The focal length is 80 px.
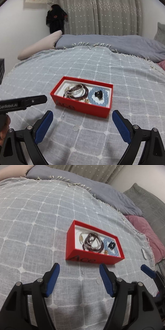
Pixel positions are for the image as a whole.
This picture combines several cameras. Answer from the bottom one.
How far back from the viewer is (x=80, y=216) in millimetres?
317

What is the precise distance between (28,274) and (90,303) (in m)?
0.162

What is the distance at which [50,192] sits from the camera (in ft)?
1.068

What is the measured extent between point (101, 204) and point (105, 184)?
0.855 metres

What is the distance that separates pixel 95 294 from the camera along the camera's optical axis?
18.1 centimetres

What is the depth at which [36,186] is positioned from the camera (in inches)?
12.18

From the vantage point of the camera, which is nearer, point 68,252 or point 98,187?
point 68,252

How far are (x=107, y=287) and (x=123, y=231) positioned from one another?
499 millimetres

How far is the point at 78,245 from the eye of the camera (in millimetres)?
189

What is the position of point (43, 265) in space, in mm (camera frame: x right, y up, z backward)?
(-88, -42, -160)

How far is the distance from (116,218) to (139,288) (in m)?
0.576

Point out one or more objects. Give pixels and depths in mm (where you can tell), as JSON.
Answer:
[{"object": "red box", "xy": [77, 259], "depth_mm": 192}, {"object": "tiny stud", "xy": [82, 273], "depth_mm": 198}, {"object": "small silver ring", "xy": [98, 280]}, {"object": "black hair clip", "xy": [112, 245], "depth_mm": 243}, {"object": "pink pillow", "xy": [149, 236]}]

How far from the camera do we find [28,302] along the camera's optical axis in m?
0.100

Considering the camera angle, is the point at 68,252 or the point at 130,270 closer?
the point at 68,252

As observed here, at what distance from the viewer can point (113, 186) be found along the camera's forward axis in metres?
1.545

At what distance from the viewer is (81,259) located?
198 millimetres

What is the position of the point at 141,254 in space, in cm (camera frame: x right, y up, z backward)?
(46.1, -5.6, -47.8)

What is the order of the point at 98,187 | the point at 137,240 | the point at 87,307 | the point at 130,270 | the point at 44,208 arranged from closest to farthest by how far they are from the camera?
the point at 87,307, the point at 44,208, the point at 130,270, the point at 137,240, the point at 98,187
